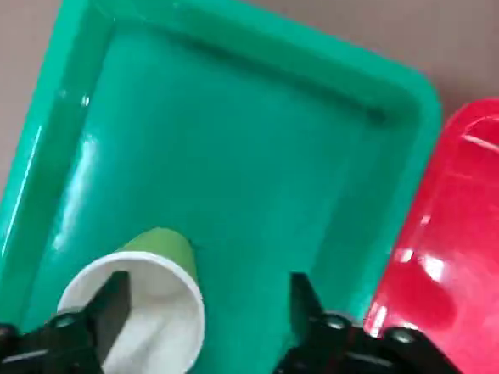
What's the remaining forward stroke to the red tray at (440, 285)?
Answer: 0.113 m.
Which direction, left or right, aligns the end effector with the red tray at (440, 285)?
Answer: Right.
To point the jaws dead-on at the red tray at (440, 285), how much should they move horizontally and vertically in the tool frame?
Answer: Right by 0.182 m, down by 0.056 m.
